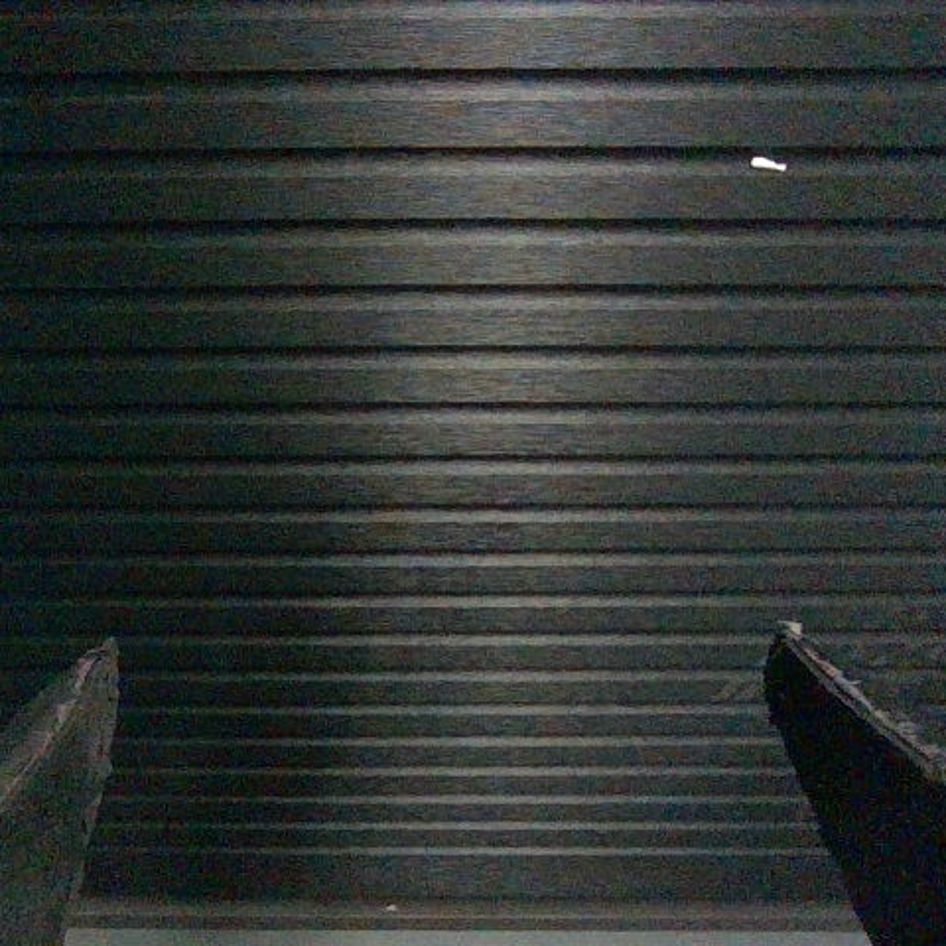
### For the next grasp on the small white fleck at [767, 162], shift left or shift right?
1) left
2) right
2) right

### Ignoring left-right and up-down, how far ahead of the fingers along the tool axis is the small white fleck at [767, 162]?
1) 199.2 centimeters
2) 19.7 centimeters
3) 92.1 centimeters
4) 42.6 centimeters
2) 19.7 centimeters

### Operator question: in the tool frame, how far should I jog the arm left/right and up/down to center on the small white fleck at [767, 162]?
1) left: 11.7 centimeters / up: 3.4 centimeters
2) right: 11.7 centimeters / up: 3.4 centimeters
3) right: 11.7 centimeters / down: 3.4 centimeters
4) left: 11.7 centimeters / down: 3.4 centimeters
2) right: 11.7 centimeters / up: 3.4 centimeters

